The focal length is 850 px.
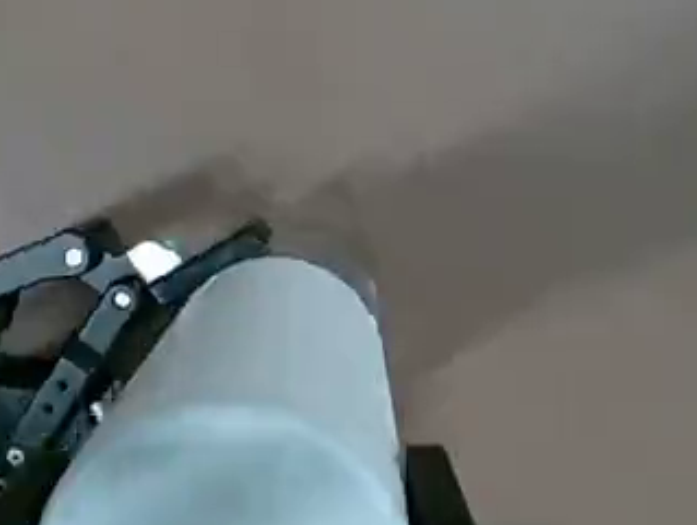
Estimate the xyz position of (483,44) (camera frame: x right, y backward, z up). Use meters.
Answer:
(0.046, -0.289, 0.075)

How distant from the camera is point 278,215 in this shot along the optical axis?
1.000 feet

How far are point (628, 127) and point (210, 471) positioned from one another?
22.1 cm

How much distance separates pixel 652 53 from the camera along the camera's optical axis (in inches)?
11.32

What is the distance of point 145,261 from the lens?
0.262 m

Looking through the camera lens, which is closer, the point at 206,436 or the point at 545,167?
the point at 206,436

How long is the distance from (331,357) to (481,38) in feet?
0.558

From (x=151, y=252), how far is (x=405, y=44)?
112mm

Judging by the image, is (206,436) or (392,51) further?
(392,51)

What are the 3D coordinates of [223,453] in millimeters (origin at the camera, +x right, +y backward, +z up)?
(-17, -120, -26)

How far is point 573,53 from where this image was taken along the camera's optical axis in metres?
0.289

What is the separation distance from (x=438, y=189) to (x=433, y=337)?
0.177ft

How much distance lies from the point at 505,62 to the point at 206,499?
21.1 centimetres

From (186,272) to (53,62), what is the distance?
10.1 centimetres

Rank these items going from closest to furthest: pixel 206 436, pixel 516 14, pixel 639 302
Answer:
pixel 206 436, pixel 516 14, pixel 639 302

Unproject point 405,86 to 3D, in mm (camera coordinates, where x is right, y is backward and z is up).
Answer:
(20, -293, 62)

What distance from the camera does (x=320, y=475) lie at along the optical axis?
12.1 cm

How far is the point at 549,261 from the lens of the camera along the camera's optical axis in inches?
11.98

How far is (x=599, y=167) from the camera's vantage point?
297 mm

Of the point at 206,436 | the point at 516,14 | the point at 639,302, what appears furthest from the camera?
the point at 639,302

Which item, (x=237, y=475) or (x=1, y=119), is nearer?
(x=237, y=475)

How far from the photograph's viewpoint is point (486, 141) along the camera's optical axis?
296mm

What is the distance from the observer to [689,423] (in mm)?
315
